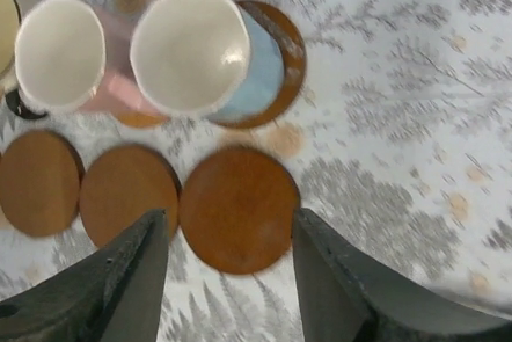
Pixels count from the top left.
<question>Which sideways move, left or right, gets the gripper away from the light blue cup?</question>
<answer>right</answer>
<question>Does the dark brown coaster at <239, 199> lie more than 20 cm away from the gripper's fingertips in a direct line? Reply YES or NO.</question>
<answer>YES</answer>
